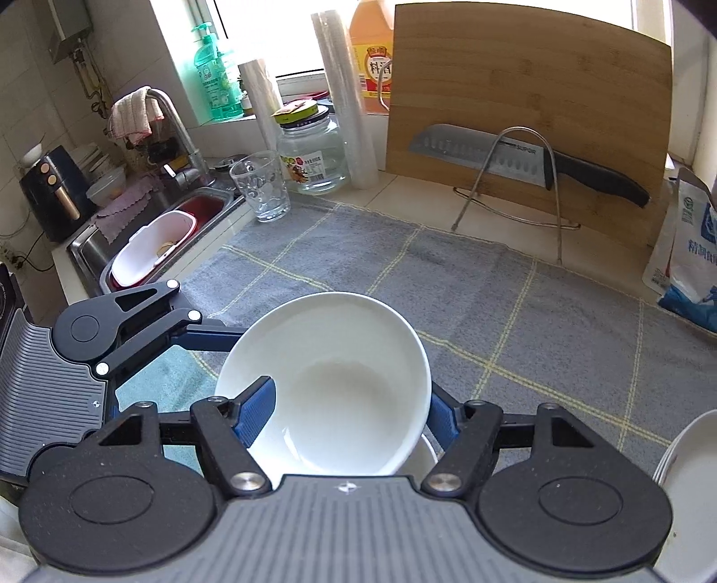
Query: The cutting board at (529, 90) from the spot at pixel (109, 394), distance, in cm?
Result: 45.7 cm.
Query: the depth at the knife at (507, 157), in cm?
Result: 32.6 cm.
Query: Find the distance between the spot at pixel (503, 190) and the camera. I need it in cm.
Result: 35.3 cm.
